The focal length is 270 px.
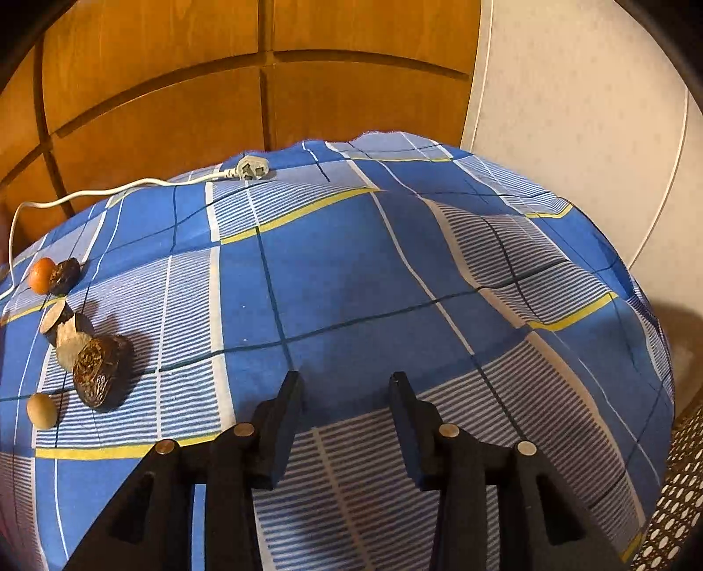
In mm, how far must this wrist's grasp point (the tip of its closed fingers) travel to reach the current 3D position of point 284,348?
38

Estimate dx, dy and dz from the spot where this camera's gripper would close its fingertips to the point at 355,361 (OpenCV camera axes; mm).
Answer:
(4, -8, 7)

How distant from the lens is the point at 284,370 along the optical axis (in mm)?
131

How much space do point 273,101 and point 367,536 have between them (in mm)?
470

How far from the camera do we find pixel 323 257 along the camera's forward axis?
0.19m

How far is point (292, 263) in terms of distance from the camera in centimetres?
18.4

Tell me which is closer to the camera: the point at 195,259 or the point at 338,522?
the point at 338,522

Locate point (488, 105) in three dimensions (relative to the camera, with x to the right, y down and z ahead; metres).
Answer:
(0.280, -0.395, 0.364)

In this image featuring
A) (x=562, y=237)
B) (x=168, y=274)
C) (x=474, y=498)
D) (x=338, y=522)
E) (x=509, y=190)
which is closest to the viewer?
(x=474, y=498)

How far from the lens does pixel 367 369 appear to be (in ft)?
0.44

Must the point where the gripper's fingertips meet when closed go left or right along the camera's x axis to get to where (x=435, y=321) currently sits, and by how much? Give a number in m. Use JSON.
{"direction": "right", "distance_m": 0.052}

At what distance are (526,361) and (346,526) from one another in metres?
0.13

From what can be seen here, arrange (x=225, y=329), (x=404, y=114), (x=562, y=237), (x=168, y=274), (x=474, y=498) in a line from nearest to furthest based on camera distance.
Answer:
(x=474, y=498) < (x=225, y=329) < (x=168, y=274) < (x=562, y=237) < (x=404, y=114)

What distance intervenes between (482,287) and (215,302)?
182 millimetres

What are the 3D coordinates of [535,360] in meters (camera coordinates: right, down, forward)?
(0.109, 0.031, 0.126)

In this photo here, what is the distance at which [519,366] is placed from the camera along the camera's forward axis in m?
0.13

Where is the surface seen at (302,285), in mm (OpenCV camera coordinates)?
(-27, -13, 171)

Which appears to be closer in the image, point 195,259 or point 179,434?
point 179,434

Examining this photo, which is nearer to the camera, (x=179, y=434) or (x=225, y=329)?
(x=179, y=434)

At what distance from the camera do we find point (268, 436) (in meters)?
0.07

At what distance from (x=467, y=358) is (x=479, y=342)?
14mm

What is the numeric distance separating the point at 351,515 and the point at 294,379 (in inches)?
2.50

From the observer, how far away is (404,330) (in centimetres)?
15.1

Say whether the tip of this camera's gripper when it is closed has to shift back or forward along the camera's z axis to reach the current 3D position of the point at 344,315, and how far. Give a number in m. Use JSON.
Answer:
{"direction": "forward", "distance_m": 0.027}

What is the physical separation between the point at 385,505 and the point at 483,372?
8.6 centimetres

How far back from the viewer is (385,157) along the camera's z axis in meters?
0.34

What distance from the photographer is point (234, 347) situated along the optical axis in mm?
138
